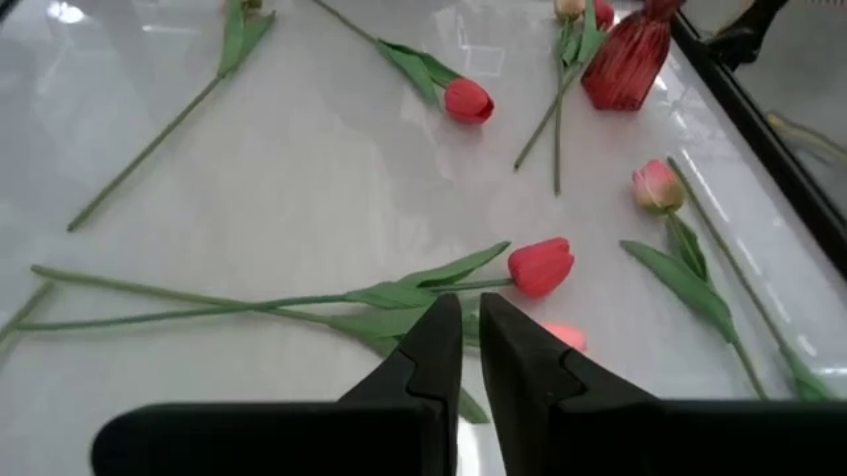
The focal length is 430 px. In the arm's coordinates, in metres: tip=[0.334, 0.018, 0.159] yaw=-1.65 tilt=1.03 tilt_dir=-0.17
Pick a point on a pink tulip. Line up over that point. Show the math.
Pink tulip: at (657, 187)
Spot straight below the gripper: (410, 452)
Offset right in the image: about 0.193 m
Offset up in the image: about 0.196 m
Image right, in the arm's axes = (cos(yaw), sin(yaw)) = (cos(-1.65), sin(-1.65)) = (-0.079, -0.997)
Image up, in the arm's axes = (-sin(yaw), cos(yaw)) = (0.997, -0.079)
Move = offset right * image right + offset up * image up = 0.193 * (-0.079, -0.997) + 0.196 * (0.997, -0.079) = (0.180, -0.208) m
Target = tip + move = (0.334, 0.018) + (0.180, -0.208) = (0.514, -0.190) m
Length of the move = sqrt(0.180^2 + (-0.208)^2) = 0.275 m
Lined up before moving (within 0.02 m)? 0.275 >= 0.02, so no
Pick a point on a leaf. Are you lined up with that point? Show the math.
Leaf: at (668, 269)
Spot straight below the gripper: (410, 452)
Offset right in the image: about 0.192 m
Offset up in the image: about 0.130 m
Image right, in the arm's axes = (cos(yaw), sin(yaw)) = (cos(-1.65), sin(-1.65)) = (-0.079, -0.997)
Image up, in the arm's axes = (-sin(yaw), cos(yaw)) = (0.997, -0.079)
Move = offset right * image right + offset up * image up = 0.192 * (-0.079, -0.997) + 0.130 * (0.997, -0.079) = (0.114, -0.202) m
Target = tip + move = (0.334, 0.018) + (0.114, -0.202) = (0.448, -0.184) m
Length of the move = sqrt(0.114^2 + (-0.202)^2) = 0.232 m
Lined up (within 0.02 m)? 0.232 >= 0.02, so no
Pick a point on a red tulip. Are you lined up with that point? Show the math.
Red tulip: at (543, 259)
Spot straight below the gripper: (410, 452)
Offset right in the image: about 0.082 m
Offset up in the image: about 0.112 m
Image right, in the arm's axes = (cos(yaw), sin(yaw)) = (cos(-1.65), sin(-1.65)) = (-0.079, -0.997)
Image up, in the arm's axes = (-sin(yaw), cos(yaw)) = (0.997, -0.079)
Move = offset right * image right + offset up * image up = 0.082 * (-0.079, -0.997) + 0.112 * (0.997, -0.079) = (0.105, -0.091) m
Target = tip + move = (0.334, 0.018) + (0.105, -0.091) = (0.439, -0.073) m
Length of the move = sqrt(0.105^2 + (-0.091)^2) = 0.139 m
Lined up (within 0.02 m)? 0.139 >= 0.02, so no
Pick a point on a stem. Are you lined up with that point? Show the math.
Stem: at (130, 167)
Spot straight below the gripper: (410, 452)
Offset right in the image: about -0.222 m
Offset up in the image: about 0.191 m
Image right, in the arm's axes = (cos(yaw), sin(yaw)) = (cos(-1.65), sin(-1.65)) = (-0.079, -0.997)
Image up, in the arm's axes = (-sin(yaw), cos(yaw)) = (0.997, -0.079)
Move = offset right * image right + offset up * image up = -0.222 * (-0.079, -0.997) + 0.191 * (0.997, -0.079) = (0.208, 0.206) m
Target = tip + move = (0.334, 0.018) + (0.208, 0.206) = (0.542, 0.224) m
Length of the move = sqrt(0.208^2 + 0.206^2) = 0.293 m
Lined up (within 0.02 m)? 0.293 >= 0.02, so no
